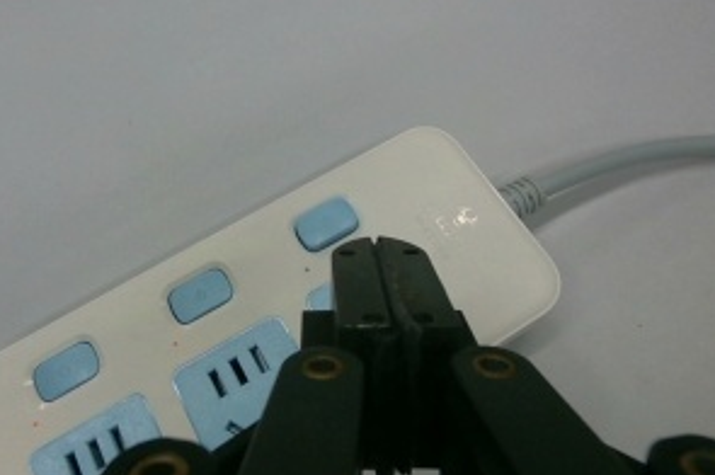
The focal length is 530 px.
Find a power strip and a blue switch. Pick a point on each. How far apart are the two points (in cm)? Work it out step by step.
Power strip: at (149, 367), depth ≈ 14.5 cm
Blue switch: at (69, 369), depth ≈ 14.6 cm
Gap across the image ≈ 2.3 cm
Depth gap = 14.6 − 14.5 = 0.1 cm
Total distance = √(gap across the image² + depth gap²) = √(2.3² + 0.1²) = 2.3 cm
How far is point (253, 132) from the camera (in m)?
0.207
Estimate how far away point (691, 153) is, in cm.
19.3
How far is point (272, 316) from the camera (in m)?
0.148
